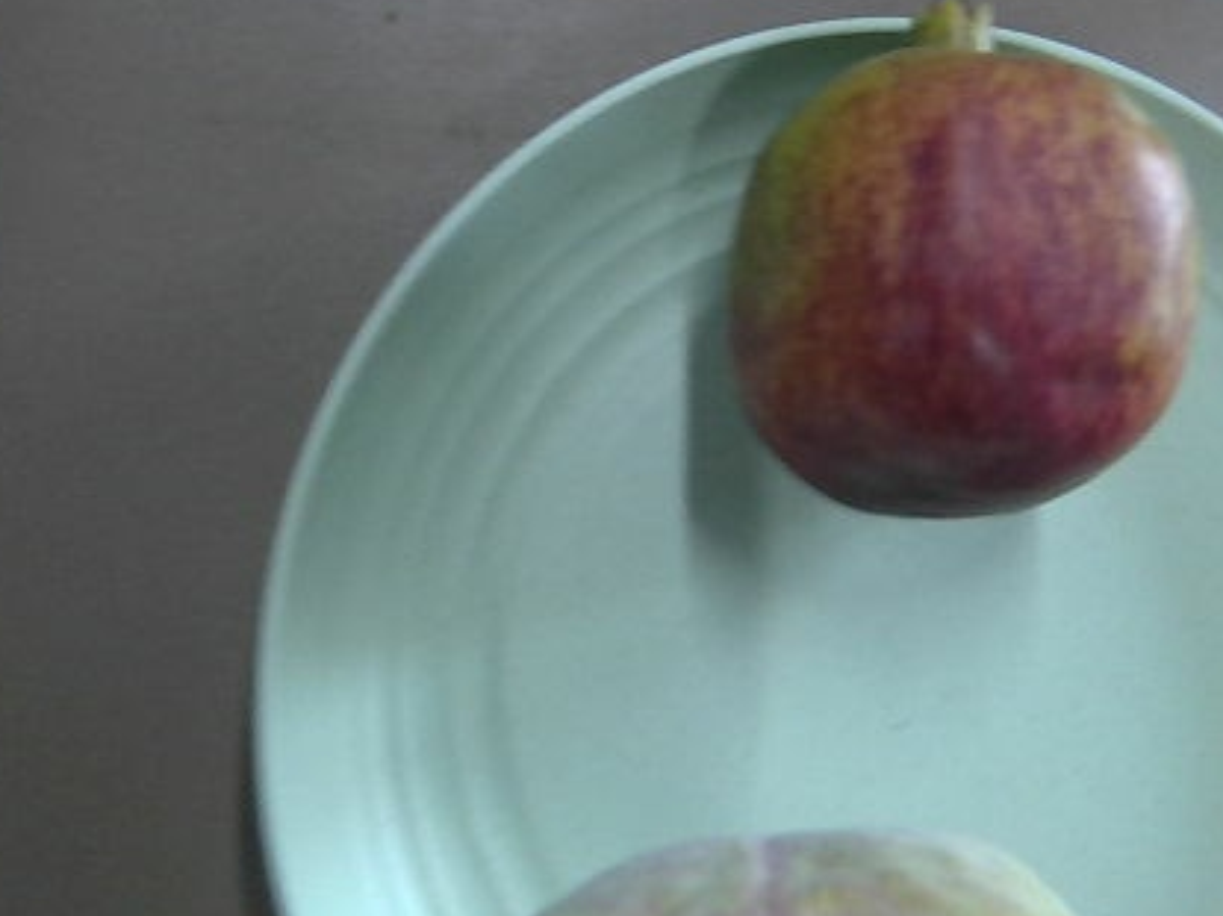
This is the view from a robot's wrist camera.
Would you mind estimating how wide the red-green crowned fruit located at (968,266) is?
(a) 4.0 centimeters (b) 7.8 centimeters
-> (b)
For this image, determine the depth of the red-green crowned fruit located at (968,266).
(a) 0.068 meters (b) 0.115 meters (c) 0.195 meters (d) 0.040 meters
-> (c)
